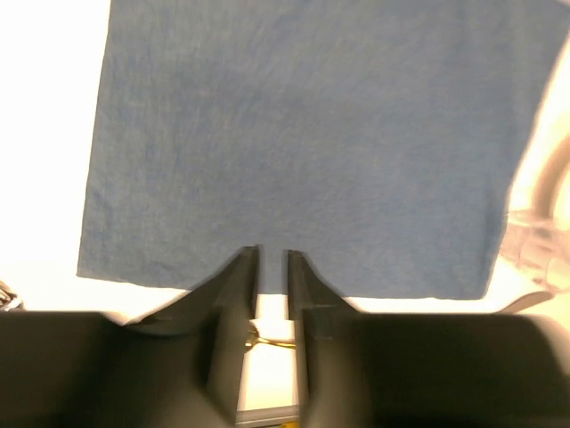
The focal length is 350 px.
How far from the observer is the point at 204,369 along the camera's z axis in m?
0.076

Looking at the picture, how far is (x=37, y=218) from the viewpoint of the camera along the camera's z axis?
0.280 m

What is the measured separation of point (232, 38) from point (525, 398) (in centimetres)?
30.8

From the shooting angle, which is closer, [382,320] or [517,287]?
[382,320]

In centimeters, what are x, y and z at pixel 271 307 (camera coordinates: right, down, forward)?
(-1.5, 9.7, 37.9)

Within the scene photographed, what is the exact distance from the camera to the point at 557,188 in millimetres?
475

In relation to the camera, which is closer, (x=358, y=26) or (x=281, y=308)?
(x=358, y=26)

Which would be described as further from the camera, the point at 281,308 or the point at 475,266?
the point at 475,266

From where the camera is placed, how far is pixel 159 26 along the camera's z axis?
0.869ft

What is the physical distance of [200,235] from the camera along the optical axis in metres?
0.325

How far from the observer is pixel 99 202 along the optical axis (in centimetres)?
28.7

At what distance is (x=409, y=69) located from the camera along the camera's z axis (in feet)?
1.133

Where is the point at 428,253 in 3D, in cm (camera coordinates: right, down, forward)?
(17.5, 4.4, 42.6)

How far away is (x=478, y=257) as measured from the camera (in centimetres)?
44.7

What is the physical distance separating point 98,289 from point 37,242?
0.206 ft

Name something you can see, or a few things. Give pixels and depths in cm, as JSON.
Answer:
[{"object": "mat", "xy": [303, 143], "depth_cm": 33.2}]

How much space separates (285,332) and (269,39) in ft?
0.978

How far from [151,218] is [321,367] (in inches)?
11.16
